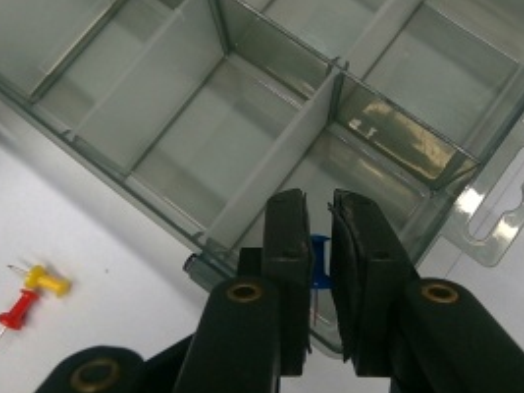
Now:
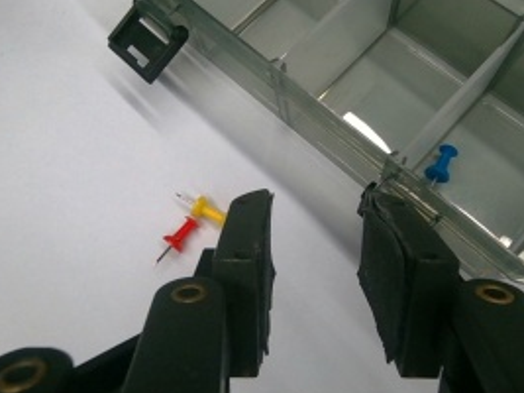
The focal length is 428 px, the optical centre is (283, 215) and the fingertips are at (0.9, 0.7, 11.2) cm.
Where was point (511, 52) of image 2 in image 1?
[333, 92]
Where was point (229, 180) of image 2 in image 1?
[68, 243]
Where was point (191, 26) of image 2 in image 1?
out of view
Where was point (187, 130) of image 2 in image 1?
[17, 187]
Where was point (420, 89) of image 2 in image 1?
[265, 118]
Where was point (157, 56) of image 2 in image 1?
out of view
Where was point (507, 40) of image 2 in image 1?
[322, 84]
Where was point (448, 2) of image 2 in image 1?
[269, 40]
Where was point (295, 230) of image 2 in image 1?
[143, 292]
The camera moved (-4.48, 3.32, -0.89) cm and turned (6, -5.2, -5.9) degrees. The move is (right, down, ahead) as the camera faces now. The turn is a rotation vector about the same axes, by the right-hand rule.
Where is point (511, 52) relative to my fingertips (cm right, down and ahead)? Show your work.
Same point in image 1: (333, 92)
Lens distortion: small
With the camera's turn undone = (333, 92) rotated by (-6, 5.2, 5.9) degrees = (381, 145)
Shift in x = 381 − 511 = -130 px
Pixels from centre = 381 − 283 = 98 px
Depth = (focal length × move right − pixels from centre × move ahead) ÷ shift = (428 × (-4.48) − 98 × (-0.89)) ÷ (-130) = (-1917.44 − (-87.22)) ÷ (-130) = -1830.22 ÷ (-130) = 14.1 cm
Right of the camera = (x − centre x) × depth ÷ focal length = (511 − 283) × 14.1 ÷ 428 = 7.5 cm
Down from the camera = (y − centre y) × depth ÷ focal length = (52 − 215) × 14.1 ÷ 428 = -5.4 cm
Offset = (right, down, depth) − fingertips = (7.5, -5.4, 14.1) − (0.9, 0.7, 11.2) = (6.6, -6.1, 2.9) cm
If I closed now, would that point be between the fingertips? no
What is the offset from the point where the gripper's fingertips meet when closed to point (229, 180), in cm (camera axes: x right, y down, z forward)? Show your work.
Same point in image 1: (68, 243)
Lens distortion: small
With the camera's turn undone = (68, 243) rotated by (-6, 5.2, 5.9) degrees = (109, 267)
Shift in x = 109 − 229 = -120 px
Pixels from centre = 109 − 283 = -174 px
Depth = (focal length × move right − pixels from centre × move ahead) ÷ shift = (428 × (-4.48) − (-174) × (-0.89)) ÷ (-120) = (-1917.44 − 154.86) ÷ (-120) = -2072.3 ÷ (-120) = 17.3 cm
Right of the camera = (x − centre x) × depth ÷ focal length = (229 − 283) × 17.3 ÷ 428 = -2.2 cm
Down from the camera = (y − centre y) × depth ÷ focal length = (180 − 215) × 17.3 ÷ 428 = -1.4 cm
Offset = (right, down, depth) − fingertips = (-2.2, -1.4, 17.3) − (0.9, 0.7, 11.2) = (-3.1, -2.1, 6.1) cm
If I closed now, would that point be between the fingertips? no
